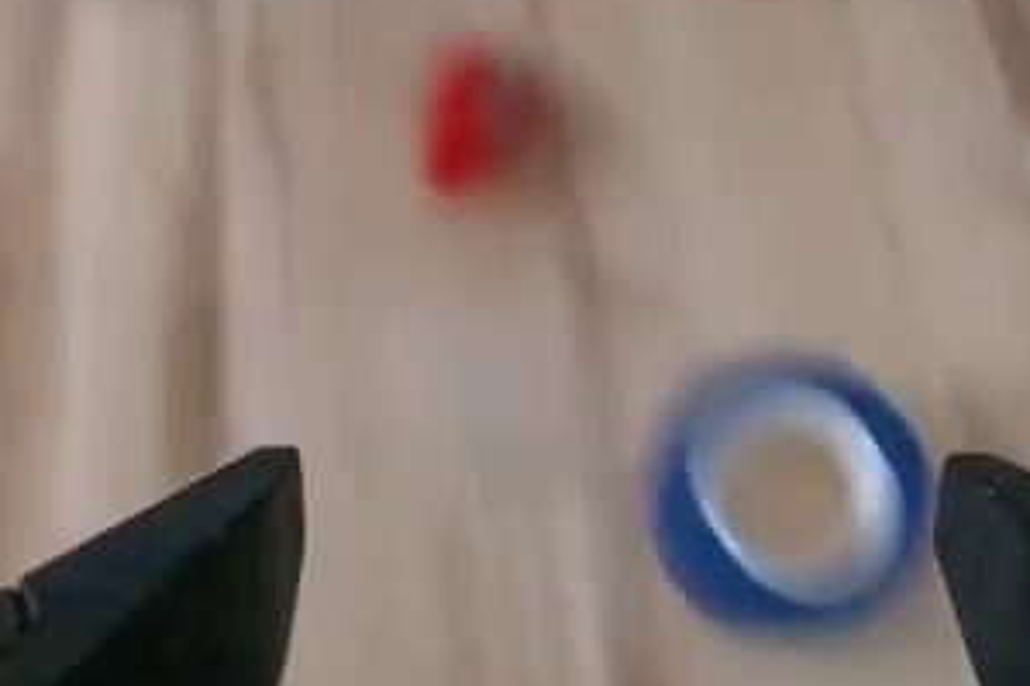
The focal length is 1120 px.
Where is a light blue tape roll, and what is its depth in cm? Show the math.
Pixel: (807, 394)
Opposite edges: (792, 360), (792, 629)
Size in pixels = 629 - 360 = 269 px
Actual size ≈ 6.1 cm
Distance from the camera = focal length * actual size / size in pixels = 1120 * 6.1 / 269 = 25.4 cm
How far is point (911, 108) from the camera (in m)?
0.317
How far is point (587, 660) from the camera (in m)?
0.262
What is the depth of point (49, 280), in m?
0.297
